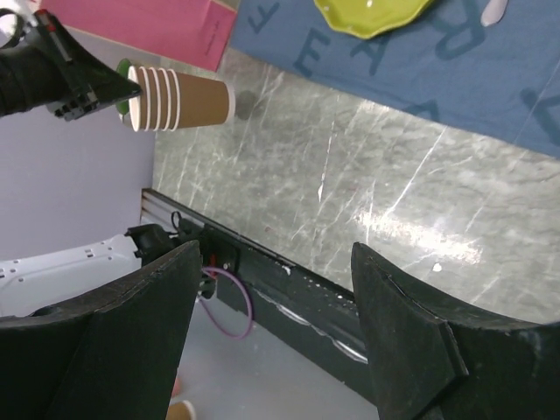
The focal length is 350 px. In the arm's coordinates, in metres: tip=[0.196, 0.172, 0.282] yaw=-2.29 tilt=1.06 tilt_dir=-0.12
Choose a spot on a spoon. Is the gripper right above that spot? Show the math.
Spoon: pixel (493, 17)
Spot straight below the gripper: (478, 214)
Offset right in the image ≈ 0.009 m
Offset up in the image ≈ 0.184 m
Image right, in the arm's axes = (cos(yaw), sin(yaw)) = (cos(-2.29), sin(-2.29)) = (-0.659, -0.752)
Image up, in the arm's axes = (-sin(yaw), cos(yaw)) = (0.752, -0.659)
Move = offset right · image right + offset up · image up = 0.009 · (-0.659, -0.752) + 0.184 · (0.752, -0.659) = (0.132, -0.128) m
Goal = tip + move = (0.196, 0.172) + (0.132, -0.128) = (0.328, 0.044) m
Length of the move = √(0.132² + (-0.128)²) = 0.184 m
Lined up (within 0.02 m)? 0.184 ≥ 0.02, so no
